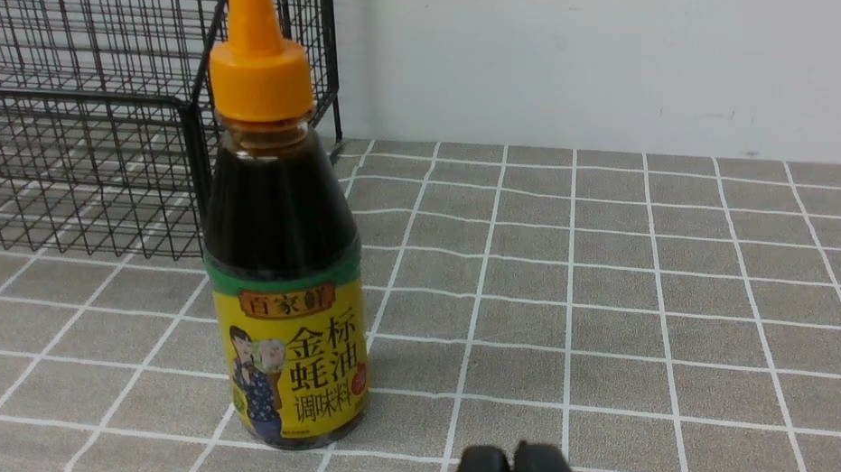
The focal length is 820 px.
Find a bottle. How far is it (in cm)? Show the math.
Pixel: (281, 236)
Edge pixels: (206, 209), (345, 201)
Apparent span = √((345 - 206)² + (209 - 201)²) = 139 px
Actual span ≈ 4.8 cm
Depth = focal length × actual span / apparent span = 820 × 4.8 / 139 = 28.3 cm
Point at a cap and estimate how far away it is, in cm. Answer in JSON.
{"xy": [261, 69], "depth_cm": 25.6}
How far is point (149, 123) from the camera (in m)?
0.58
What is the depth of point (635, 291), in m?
0.44
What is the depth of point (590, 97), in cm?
56.5
